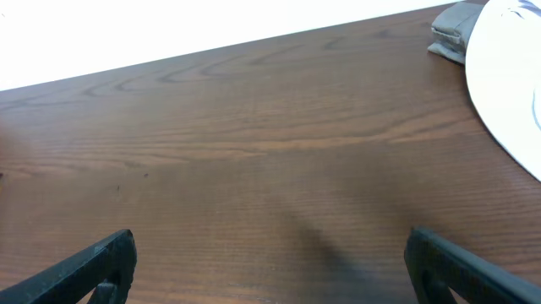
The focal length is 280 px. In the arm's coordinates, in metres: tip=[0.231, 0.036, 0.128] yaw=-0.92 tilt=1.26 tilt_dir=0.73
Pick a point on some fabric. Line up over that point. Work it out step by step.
Fabric: pixel (453, 24)
Where the gripper would land: below the image
Error right in the image ≈ 0.223 m
Error up in the image ≈ 0.322 m
Image right, in the arm's axes = (cos(yaw), sin(yaw)) = (cos(-0.92), sin(-0.92)) = (0.606, -0.796)
Image up, in the arm's axes = (-sin(yaw), cos(yaw)) = (0.796, 0.606)
Move = error right × image right + error up × image up = 0.223 × (0.606, -0.796) + 0.322 × (0.796, 0.606) = (0.391, 0.018) m
New position = tip + move = (0.231, 0.036) + (0.391, 0.018) = (0.622, 0.054) m
Length of the move = √(0.391² + 0.018²) = 0.391 m
Lined up to begin with (within 0.02 m)? 0.391 ≥ 0.02, so no
